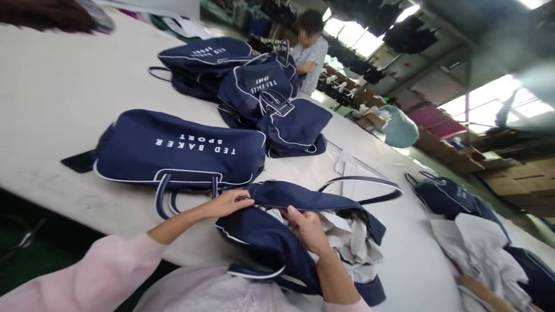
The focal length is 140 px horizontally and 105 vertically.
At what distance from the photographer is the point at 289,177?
2.489 ft

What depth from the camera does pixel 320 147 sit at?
891 mm

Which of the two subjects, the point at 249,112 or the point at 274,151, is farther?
the point at 274,151

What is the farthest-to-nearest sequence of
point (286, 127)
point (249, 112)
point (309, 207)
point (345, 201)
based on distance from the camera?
point (286, 127)
point (249, 112)
point (345, 201)
point (309, 207)

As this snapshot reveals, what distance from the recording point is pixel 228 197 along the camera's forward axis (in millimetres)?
322

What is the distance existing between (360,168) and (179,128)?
3.808 feet

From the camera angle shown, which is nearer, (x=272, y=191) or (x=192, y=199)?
(x=272, y=191)

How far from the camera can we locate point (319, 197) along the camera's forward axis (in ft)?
1.089

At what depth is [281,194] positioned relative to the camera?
0.320 meters

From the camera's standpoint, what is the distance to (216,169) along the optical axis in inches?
20.01

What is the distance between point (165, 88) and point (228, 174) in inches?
29.78

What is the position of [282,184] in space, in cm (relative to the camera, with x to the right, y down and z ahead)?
(1.0, 9.8, 34.0)

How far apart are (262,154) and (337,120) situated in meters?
1.148

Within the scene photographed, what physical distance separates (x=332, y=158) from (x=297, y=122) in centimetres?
46.4

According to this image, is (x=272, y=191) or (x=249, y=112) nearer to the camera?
(x=272, y=191)

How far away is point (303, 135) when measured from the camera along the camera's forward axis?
66.2cm

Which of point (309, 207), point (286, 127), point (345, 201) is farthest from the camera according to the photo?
point (286, 127)

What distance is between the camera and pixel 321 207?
31.0 cm

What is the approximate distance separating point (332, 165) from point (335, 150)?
0.204 metres

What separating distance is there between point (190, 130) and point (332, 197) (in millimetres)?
525

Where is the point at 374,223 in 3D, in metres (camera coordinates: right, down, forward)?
(0.276, 0.262, 0.388)

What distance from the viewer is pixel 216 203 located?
0.299 metres

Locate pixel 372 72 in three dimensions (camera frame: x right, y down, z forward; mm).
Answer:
(1345, -1561, 1934)
